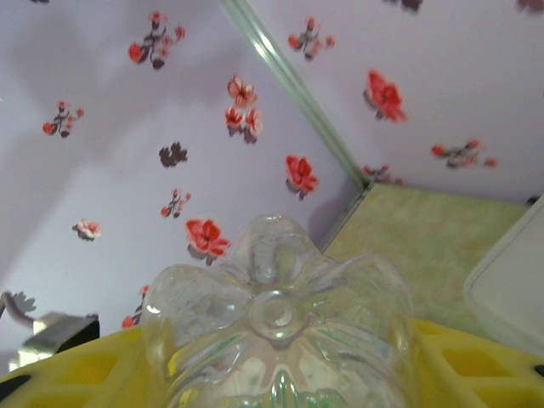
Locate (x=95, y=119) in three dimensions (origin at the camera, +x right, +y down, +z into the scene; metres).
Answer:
(-0.316, -0.151, 0.581)

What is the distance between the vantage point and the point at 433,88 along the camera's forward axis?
1.721 ft

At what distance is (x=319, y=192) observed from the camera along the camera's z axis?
2.804 feet

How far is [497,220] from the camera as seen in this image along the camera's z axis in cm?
57.3

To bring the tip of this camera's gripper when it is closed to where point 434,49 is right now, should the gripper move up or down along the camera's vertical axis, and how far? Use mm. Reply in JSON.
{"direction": "up", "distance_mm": 259}

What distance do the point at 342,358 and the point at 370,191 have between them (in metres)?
0.800

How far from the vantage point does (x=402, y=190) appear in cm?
76.6

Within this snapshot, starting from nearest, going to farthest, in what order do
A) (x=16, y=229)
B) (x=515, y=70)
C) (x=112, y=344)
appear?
(x=112, y=344)
(x=515, y=70)
(x=16, y=229)

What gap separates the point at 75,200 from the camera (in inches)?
23.11

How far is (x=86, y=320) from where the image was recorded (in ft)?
0.732

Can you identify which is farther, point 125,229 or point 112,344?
point 125,229

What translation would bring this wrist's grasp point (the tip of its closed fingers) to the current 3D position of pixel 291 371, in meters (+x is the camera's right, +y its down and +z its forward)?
(0.002, 0.000, -0.020)

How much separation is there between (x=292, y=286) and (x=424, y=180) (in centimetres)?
71.9

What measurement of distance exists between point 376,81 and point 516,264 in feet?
1.205

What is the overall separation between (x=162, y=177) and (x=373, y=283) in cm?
62.5

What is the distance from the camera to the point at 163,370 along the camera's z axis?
76 mm

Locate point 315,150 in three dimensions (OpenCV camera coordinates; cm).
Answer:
(10.3, -13.4, 82.5)

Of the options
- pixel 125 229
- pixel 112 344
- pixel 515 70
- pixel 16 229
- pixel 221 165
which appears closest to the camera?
pixel 112 344

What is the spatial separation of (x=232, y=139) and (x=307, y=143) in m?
0.196

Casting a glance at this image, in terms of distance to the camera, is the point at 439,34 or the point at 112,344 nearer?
the point at 112,344

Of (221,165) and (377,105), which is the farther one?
(221,165)

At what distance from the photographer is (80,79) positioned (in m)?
0.559

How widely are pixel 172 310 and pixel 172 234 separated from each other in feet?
2.068

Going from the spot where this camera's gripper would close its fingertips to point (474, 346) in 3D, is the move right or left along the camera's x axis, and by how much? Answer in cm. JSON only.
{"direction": "right", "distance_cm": 4.1}

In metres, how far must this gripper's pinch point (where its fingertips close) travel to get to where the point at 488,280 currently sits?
0.442

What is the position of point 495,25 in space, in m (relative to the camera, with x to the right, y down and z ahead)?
(0.267, -0.217, 0.396)

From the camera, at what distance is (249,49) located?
0.695 meters
